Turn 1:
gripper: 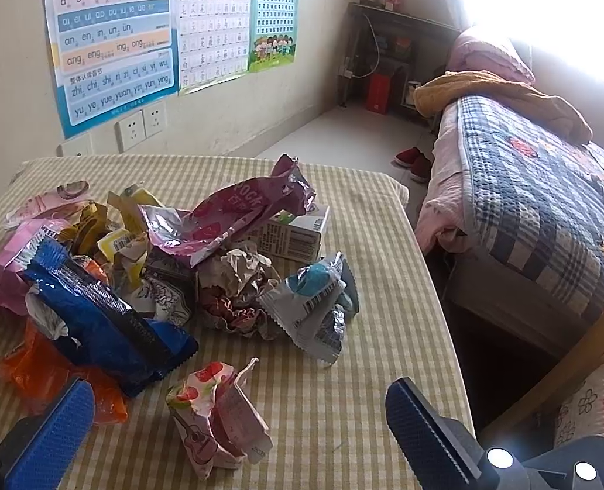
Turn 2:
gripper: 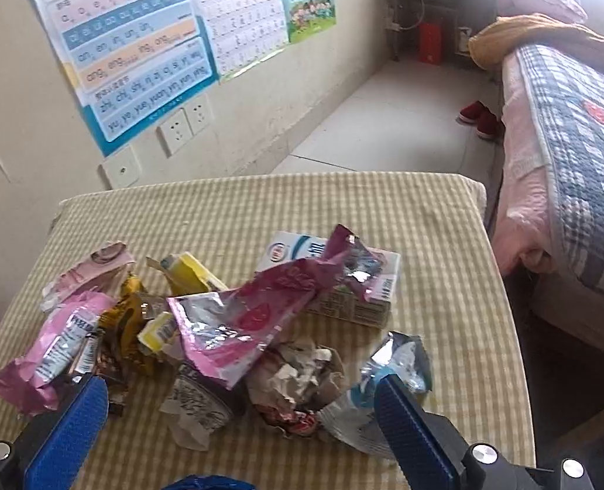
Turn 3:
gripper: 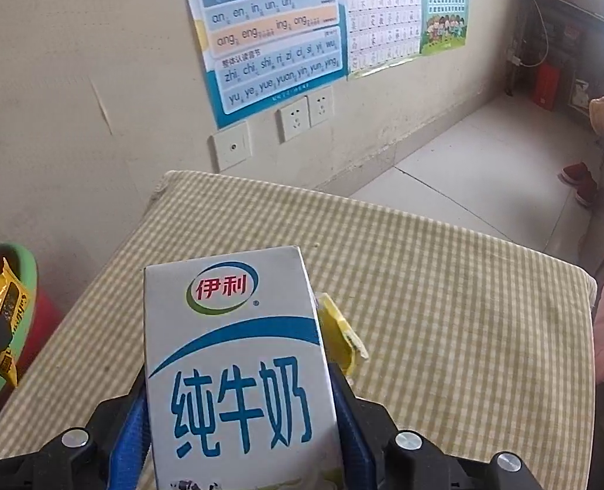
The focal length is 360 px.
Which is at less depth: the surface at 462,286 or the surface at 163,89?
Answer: The surface at 462,286.
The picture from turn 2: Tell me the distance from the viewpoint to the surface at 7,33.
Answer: 369 millimetres.
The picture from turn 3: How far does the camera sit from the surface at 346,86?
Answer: 866 millimetres.
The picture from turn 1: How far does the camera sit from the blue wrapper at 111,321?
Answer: 157 millimetres.
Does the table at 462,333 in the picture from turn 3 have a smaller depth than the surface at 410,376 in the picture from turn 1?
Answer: Nope.
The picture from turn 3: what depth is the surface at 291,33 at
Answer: 659 millimetres.
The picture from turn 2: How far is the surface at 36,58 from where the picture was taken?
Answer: 440 millimetres.
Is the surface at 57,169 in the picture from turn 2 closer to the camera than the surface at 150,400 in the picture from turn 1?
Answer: Nope.
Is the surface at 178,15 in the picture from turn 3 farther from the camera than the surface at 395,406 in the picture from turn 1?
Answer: Yep.
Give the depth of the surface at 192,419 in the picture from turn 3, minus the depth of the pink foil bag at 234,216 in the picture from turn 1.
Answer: -207 millimetres.
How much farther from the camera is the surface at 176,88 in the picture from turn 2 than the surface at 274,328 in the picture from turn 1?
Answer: 513 millimetres.
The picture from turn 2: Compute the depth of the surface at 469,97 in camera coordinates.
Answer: 1612 millimetres.
